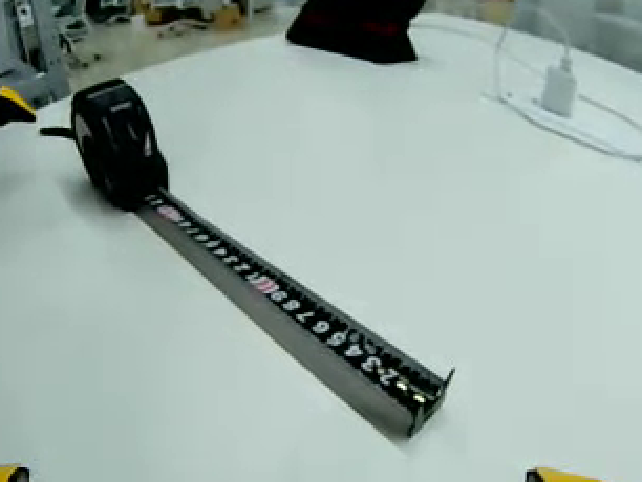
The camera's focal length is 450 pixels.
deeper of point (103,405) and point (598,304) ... Point (598,304)
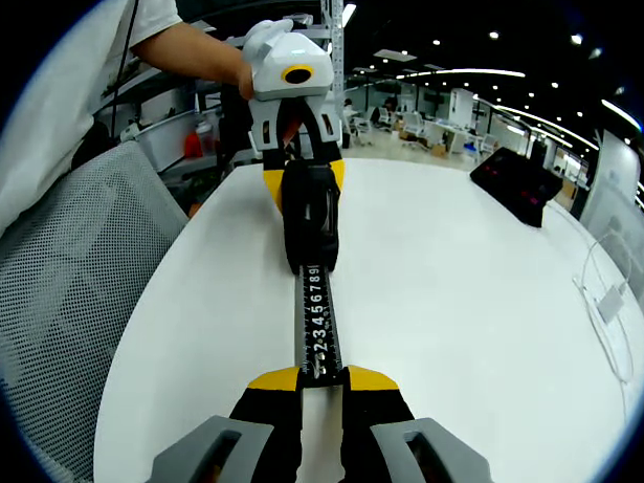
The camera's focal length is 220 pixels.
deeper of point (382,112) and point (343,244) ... Point (382,112)
